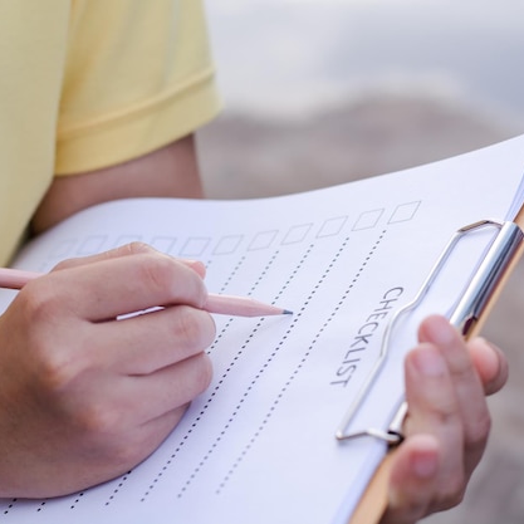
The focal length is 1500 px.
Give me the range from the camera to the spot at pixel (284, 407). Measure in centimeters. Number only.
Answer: 51.7
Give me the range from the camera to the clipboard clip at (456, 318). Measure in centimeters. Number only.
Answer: 50.7
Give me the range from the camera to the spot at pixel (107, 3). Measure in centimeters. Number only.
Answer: 71.2
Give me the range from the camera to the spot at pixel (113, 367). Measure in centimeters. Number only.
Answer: 51.5
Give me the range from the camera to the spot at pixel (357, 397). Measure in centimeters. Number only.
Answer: 50.0
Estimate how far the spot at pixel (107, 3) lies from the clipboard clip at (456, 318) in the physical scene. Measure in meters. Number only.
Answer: 0.280
